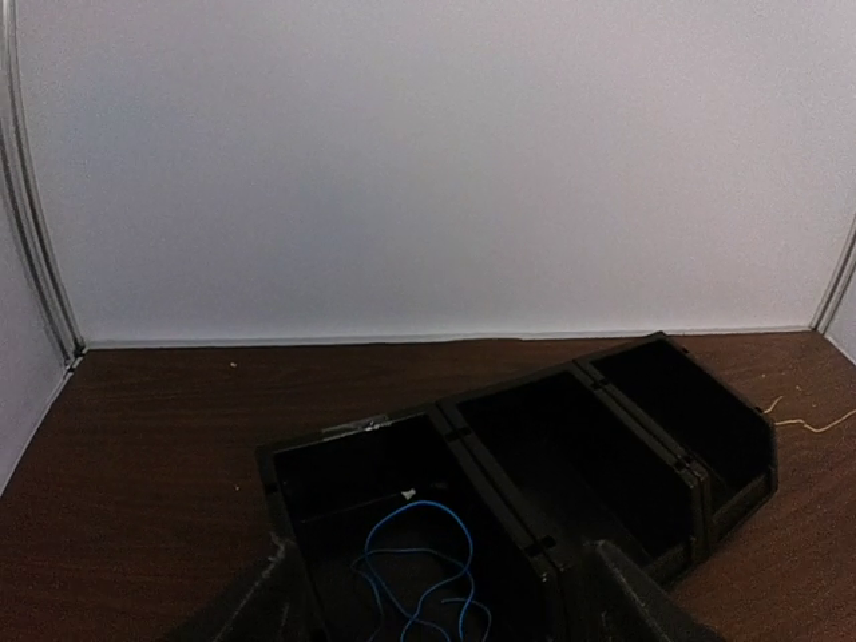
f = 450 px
**Question:** Sideways move to line up with the black three-part bin at (x=622, y=447), please. (in cm)
**Answer:** 12.6 cm to the right

**Question:** How deep is the black three-part bin at (x=622, y=447) relative to the fingertips, in the gripper's pointing direction, in cm?
**Answer:** 17.3 cm

**Question:** find the forward offset of the black plastic divided bin at (x=712, y=428) from the fingertips along the gripper's pointing direction
(in cm)
**Answer:** 22.0 cm

**Question:** The black plastic divided bin at (x=712, y=428) is on the left or the right of the end effector?
**Answer:** Right

